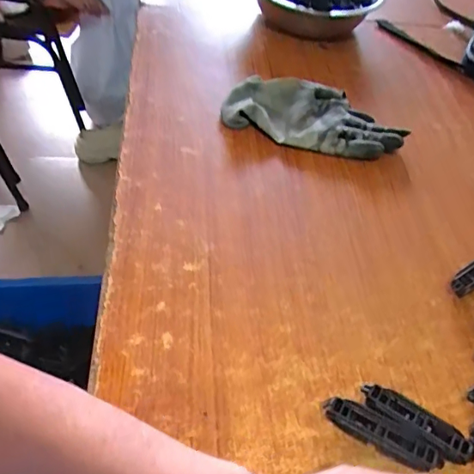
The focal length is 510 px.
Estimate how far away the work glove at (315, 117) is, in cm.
58.8
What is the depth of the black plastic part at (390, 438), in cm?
34.9
